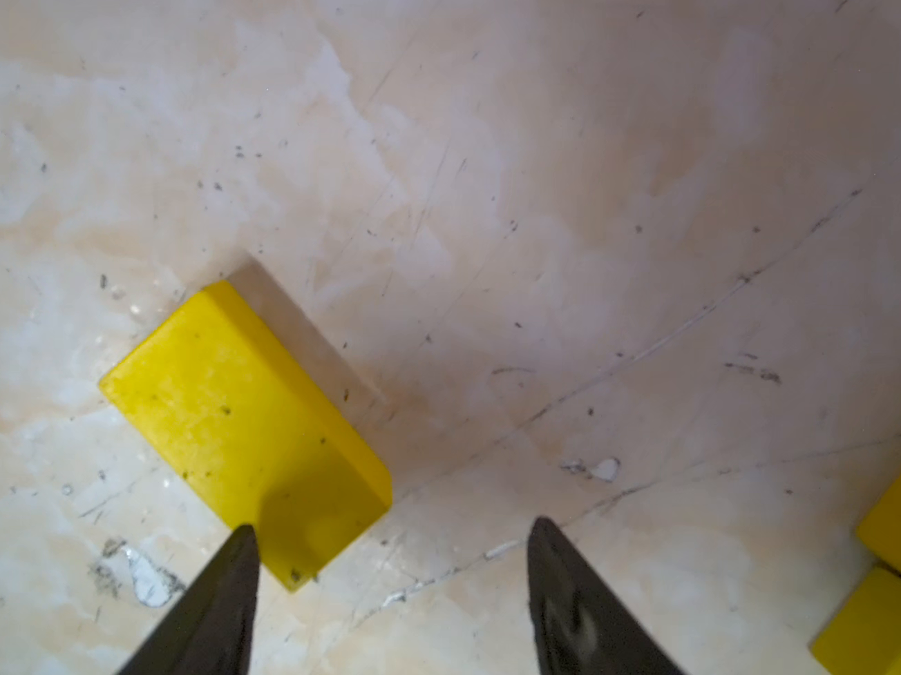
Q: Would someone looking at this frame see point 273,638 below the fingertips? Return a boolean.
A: true
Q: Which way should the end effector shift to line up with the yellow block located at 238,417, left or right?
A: left
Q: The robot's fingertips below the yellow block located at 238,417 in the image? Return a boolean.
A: true
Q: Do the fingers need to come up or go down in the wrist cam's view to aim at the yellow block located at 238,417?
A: up
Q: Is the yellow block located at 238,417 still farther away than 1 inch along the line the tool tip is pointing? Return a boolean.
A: false
